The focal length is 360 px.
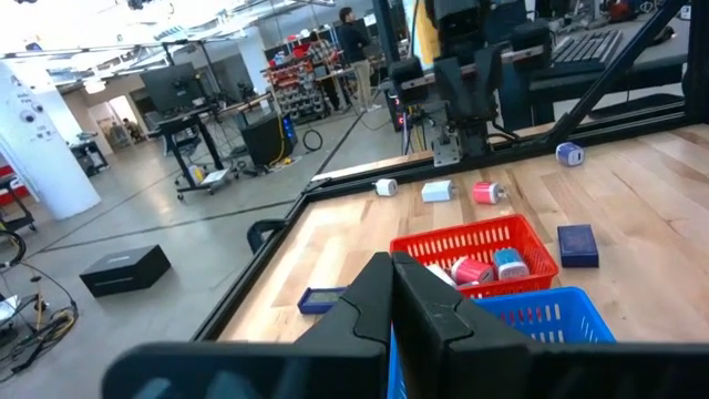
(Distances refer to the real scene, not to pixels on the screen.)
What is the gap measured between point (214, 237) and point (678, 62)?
2953 millimetres

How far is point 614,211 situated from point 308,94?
4965 mm

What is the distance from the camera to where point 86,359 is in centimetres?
196.4

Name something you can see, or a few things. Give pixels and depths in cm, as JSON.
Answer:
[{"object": "blue tray", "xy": [555, 310], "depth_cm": 29.1}]

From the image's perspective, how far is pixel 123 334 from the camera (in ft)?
6.841

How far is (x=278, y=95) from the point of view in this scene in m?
5.005

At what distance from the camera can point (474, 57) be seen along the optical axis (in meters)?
0.429

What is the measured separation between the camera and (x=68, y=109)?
4.837 metres

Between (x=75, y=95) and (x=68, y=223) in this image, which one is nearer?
(x=68, y=223)

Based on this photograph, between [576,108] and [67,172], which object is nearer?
[576,108]

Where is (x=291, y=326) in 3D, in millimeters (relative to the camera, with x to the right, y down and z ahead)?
(-80, 149, 433)

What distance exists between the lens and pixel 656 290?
0.327m

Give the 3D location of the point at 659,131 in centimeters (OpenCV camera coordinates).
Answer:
(51.7, -12.2, 60.7)

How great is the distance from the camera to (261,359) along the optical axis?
35 mm

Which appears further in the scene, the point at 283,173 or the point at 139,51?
the point at 139,51

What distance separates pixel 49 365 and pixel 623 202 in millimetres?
2782

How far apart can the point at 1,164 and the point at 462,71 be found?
6.107 m

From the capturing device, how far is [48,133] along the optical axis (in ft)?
14.206
